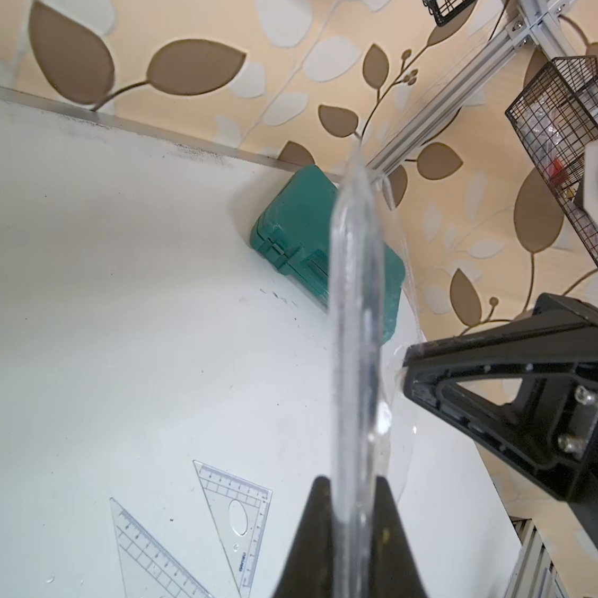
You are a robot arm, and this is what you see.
### Determine how far the end effector tips are from the ruler near (156, 579). Report lengths in centimetres. Reply in plain English.
The straight-line distance between the gripper tips and the ruler near (156, 579) is 26.0 centimeters.

